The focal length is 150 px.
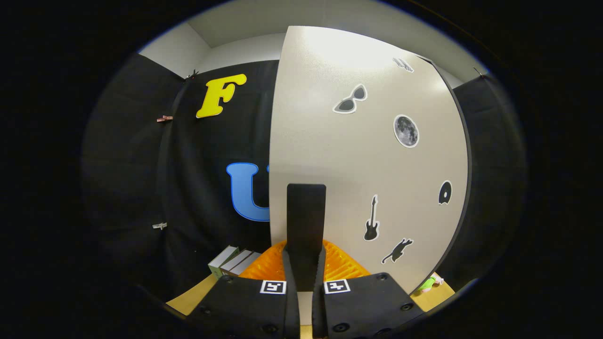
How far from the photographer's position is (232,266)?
1.092 feet

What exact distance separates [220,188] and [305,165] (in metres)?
0.676

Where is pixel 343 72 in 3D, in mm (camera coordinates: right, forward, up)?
(52, 165, 166)

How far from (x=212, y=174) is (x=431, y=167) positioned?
32.92 inches

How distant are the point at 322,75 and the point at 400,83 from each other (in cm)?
12.9

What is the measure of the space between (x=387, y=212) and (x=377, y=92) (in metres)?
0.188

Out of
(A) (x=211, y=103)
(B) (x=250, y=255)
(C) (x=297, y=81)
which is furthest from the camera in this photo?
(A) (x=211, y=103)

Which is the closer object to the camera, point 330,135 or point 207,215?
point 330,135

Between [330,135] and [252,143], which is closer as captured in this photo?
[330,135]

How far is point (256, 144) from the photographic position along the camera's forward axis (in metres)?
0.690

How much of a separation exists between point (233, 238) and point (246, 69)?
1117 millimetres

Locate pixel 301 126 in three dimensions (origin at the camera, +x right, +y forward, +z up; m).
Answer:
(-0.005, 0.169, 0.065)

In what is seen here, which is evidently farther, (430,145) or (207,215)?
(207,215)

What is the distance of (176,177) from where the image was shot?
64.0 centimetres

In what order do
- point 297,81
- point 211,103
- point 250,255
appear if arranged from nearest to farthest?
point 297,81, point 250,255, point 211,103

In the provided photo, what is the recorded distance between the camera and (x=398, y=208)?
179mm

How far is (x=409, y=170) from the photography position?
0.176 m

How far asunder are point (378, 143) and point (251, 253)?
50.6cm

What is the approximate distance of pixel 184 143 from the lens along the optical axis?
64.8 centimetres

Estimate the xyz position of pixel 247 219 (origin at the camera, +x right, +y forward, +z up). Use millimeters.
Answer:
(-286, 693, -248)

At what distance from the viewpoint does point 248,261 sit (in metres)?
0.376

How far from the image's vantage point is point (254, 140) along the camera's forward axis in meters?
0.689

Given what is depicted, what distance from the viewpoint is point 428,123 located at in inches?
6.78
